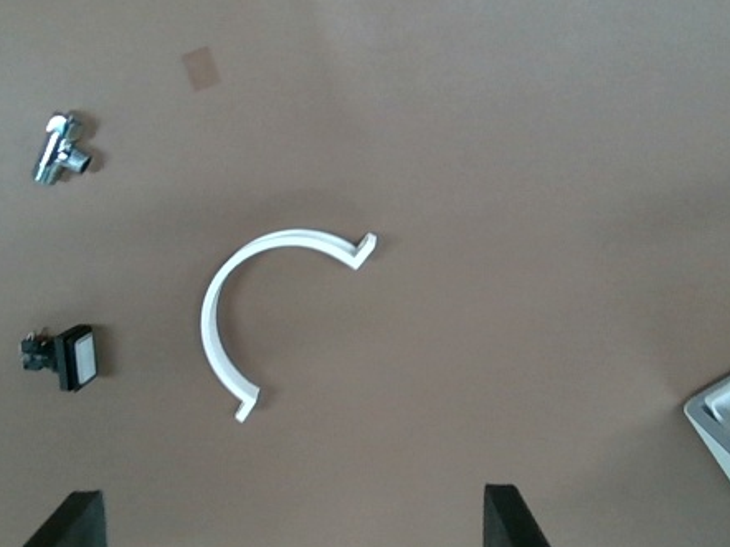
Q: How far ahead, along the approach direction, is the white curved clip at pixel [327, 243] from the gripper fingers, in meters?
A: 0.355
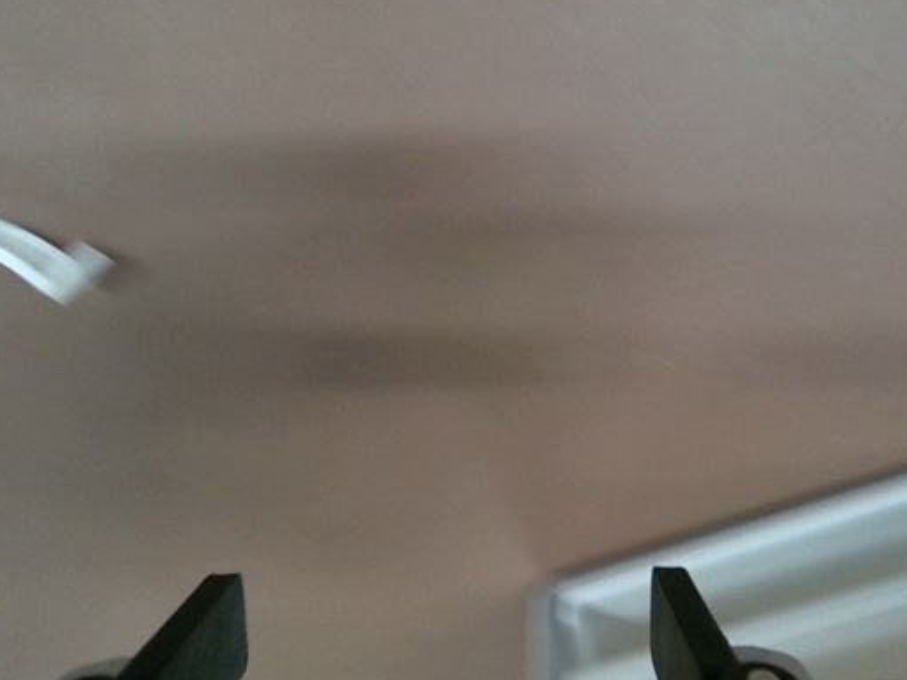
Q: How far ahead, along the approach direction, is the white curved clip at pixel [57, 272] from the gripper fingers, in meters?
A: 0.199
